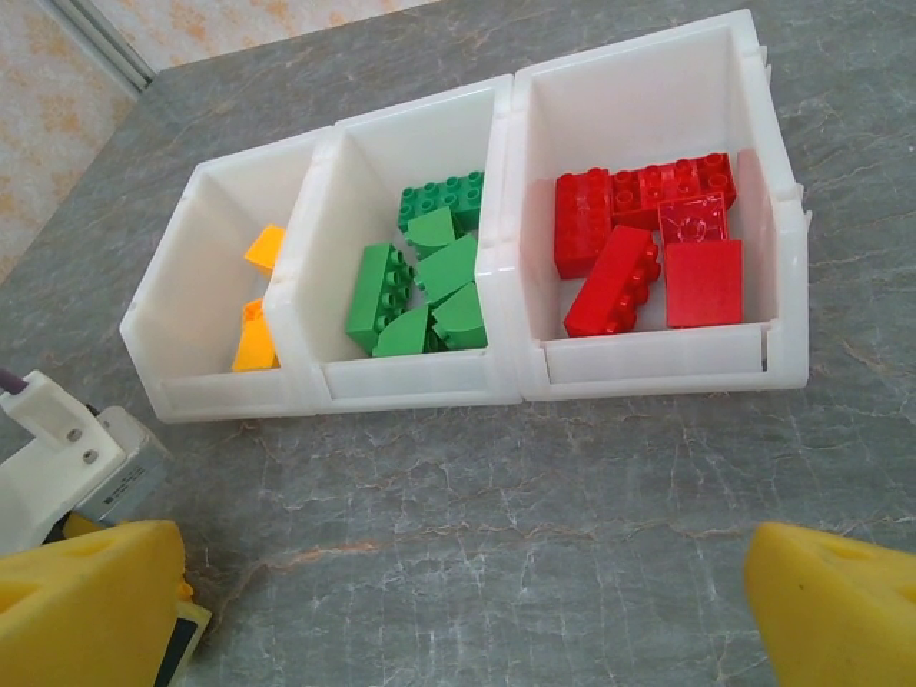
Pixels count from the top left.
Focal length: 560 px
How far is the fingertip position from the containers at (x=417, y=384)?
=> About 19.1 cm
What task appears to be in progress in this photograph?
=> Toy building blocks appear to be being sorted by colour into separate bins.
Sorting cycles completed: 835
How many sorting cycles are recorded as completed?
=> 835 sorting cycles
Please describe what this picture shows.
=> The picture shows three white open bins on a grey, stone-patterned surface, holding yellow-orange, green and red toy building blocks respectively, with yellow gripper fingers visible at the lower edges.
